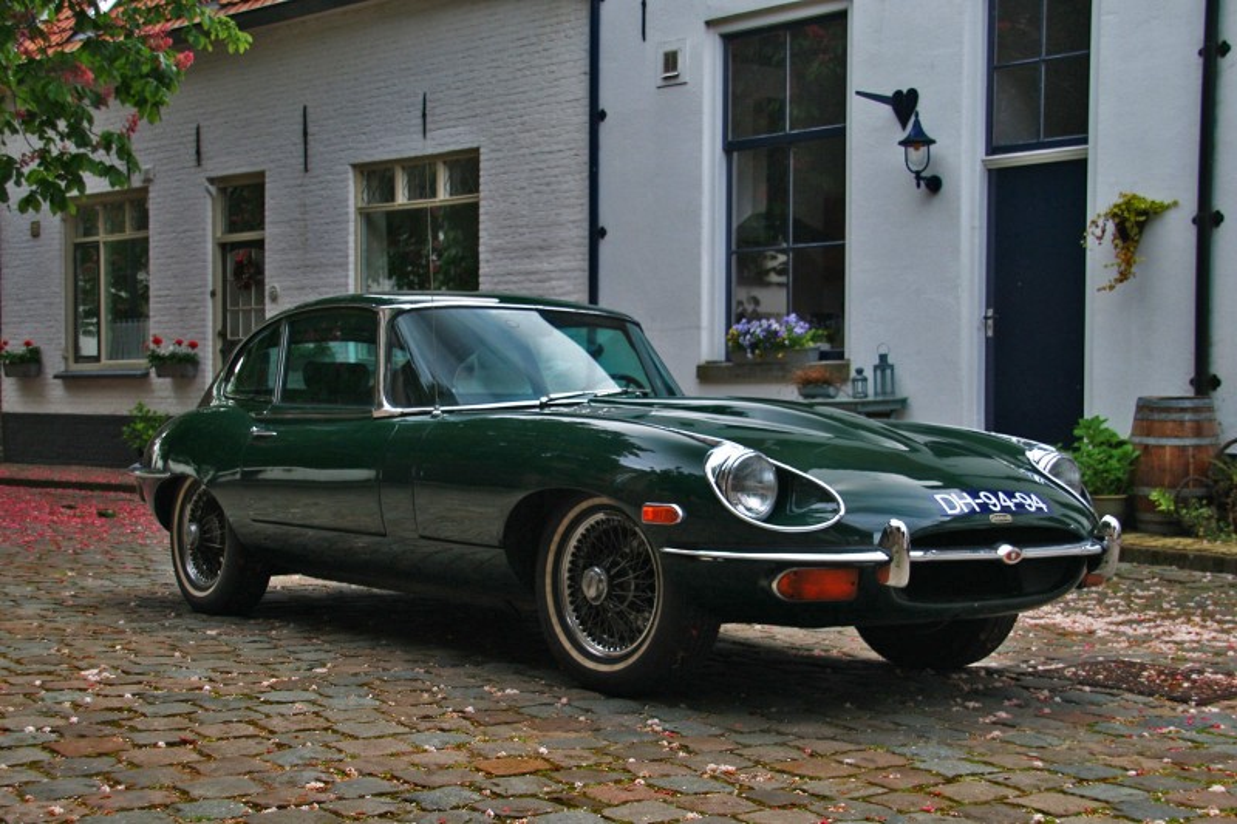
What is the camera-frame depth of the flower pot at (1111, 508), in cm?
982.0
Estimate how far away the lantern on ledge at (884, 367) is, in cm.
1153.1
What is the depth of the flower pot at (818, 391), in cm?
1163.3
